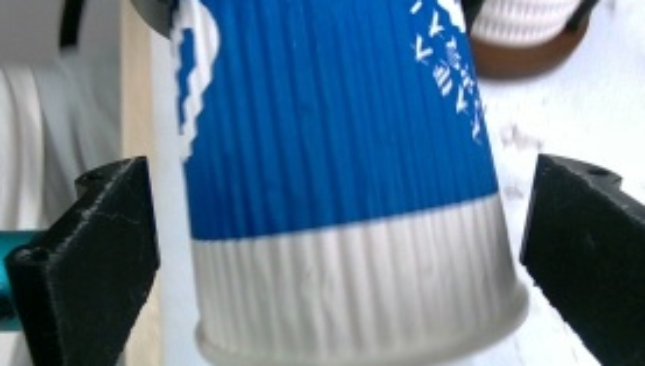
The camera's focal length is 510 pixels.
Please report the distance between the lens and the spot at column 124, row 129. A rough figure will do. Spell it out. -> two hundred thirty-six millimetres
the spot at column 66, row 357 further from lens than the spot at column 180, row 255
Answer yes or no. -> no
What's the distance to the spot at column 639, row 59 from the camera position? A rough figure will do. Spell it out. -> two hundred eighty-one millimetres
